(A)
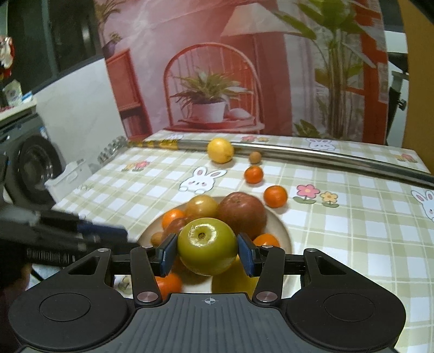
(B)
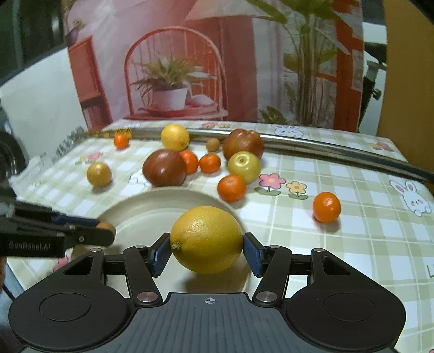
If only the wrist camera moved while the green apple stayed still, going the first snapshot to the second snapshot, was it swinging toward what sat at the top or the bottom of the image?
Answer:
The bottom
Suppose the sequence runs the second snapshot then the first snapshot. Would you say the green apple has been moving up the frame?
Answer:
No
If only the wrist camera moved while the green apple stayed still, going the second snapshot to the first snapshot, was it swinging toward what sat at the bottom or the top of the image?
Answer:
The top
